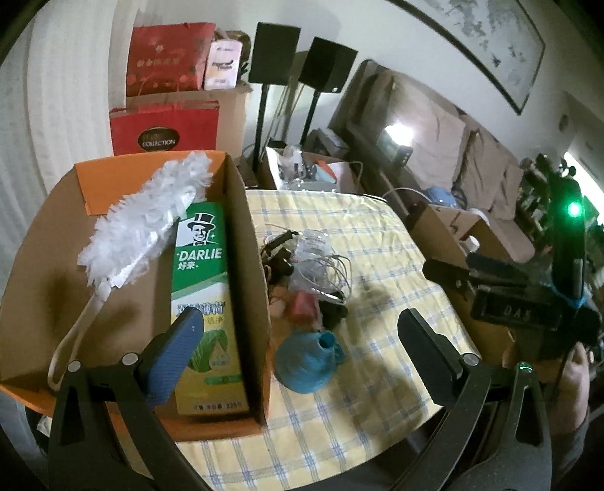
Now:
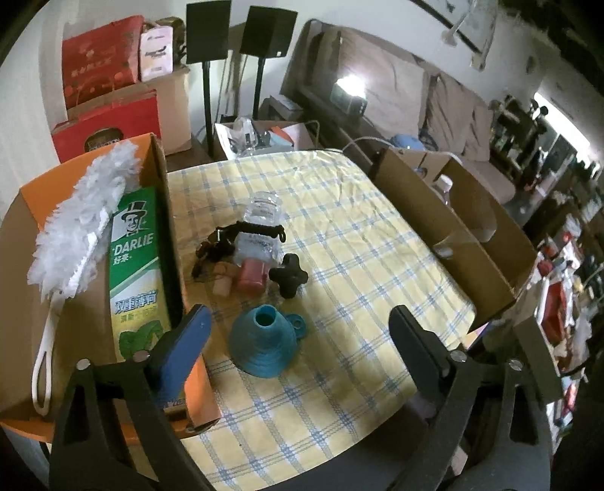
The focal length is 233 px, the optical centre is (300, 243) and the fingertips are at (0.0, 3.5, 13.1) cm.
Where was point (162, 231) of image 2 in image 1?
[229, 248]
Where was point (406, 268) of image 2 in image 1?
[429, 316]
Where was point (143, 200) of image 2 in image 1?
[211, 214]
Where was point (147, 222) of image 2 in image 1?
[215, 236]
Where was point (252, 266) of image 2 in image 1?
[305, 296]
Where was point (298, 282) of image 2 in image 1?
[340, 316]
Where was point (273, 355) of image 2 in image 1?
[312, 374]
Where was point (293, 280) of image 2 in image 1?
[336, 313]
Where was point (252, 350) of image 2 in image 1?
[294, 368]
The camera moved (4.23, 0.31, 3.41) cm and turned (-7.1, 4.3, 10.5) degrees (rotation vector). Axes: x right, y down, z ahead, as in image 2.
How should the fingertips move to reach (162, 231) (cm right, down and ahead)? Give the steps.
Same point in image 1: (229, 248)
Lens distortion: too large to triangulate
Estimated depth ≈ 19.8 cm
Right of the camera ≈ -13.3 cm
Down from the camera ≈ -1.2 cm
Offset = (right, down, depth) - fingertips = (-13.3, -1.2, 19.8) - (0.0, 3.5, 13.1) = (-13.3, -4.7, 6.7) cm
Would the fingertips close on that exact spot? no
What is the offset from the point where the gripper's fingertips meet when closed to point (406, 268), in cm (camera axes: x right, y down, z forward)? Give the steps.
Same point in image 1: (429, 316)
Lens distortion: too large to triangulate
Estimated depth ≈ 28.8 cm
Right of the camera ≈ 14.3 cm
Down from the camera ≈ 3.3 cm
Offset = (right, down, depth) - fingertips = (14.3, 3.3, 28.8) - (0.0, 3.5, 13.1) = (14.3, -0.2, 15.7) cm
Would the fingertips close on that exact spot? no
